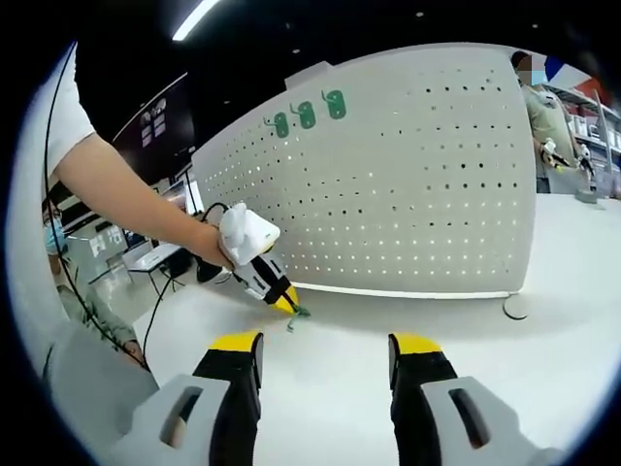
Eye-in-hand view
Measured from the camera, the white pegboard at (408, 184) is 251 mm away.
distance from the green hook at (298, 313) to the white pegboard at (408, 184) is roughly 272 mm
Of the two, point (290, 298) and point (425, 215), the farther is point (290, 298).
